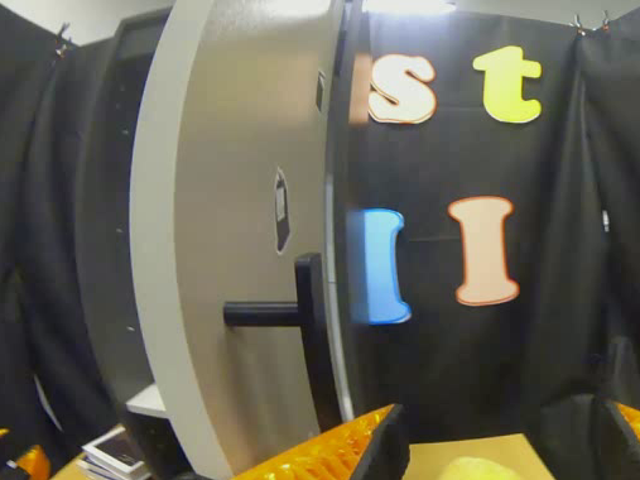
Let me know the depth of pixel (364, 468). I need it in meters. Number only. 0.104
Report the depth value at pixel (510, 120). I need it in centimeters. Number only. 92.2
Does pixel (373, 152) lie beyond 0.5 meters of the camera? yes
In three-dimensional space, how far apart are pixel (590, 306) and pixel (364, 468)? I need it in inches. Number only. 37.8
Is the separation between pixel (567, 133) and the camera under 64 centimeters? no
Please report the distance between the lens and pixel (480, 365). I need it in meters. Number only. 0.904
